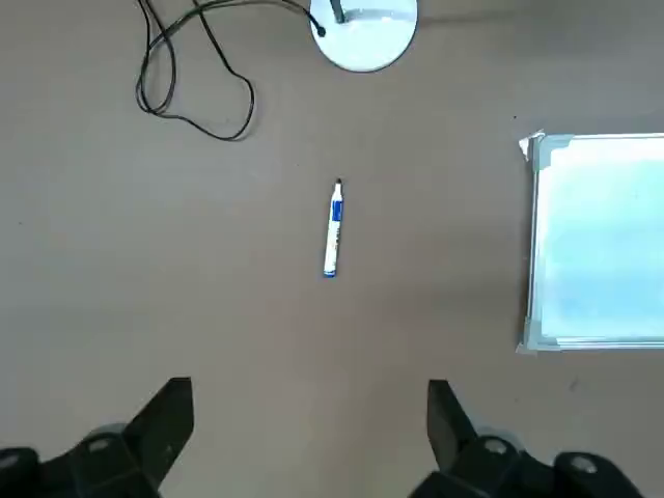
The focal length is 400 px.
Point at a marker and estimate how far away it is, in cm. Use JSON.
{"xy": [332, 229], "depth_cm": 55.9}
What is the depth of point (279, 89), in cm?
54.7
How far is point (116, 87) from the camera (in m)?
0.555
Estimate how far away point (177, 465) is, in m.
0.624
